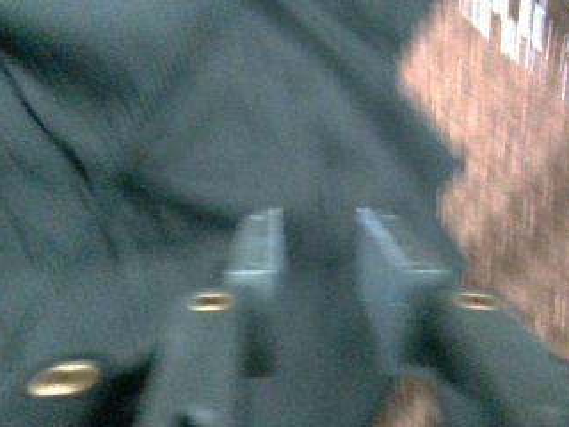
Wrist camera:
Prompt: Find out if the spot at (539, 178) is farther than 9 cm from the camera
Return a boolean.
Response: True

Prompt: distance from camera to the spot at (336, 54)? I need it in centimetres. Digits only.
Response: 13.3

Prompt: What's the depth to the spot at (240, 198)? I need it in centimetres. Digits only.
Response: 13.6

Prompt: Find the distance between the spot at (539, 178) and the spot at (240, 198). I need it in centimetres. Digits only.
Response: 11.0

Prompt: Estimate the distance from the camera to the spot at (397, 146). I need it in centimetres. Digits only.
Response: 13.5

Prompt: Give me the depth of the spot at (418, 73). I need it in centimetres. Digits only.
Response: 13.0

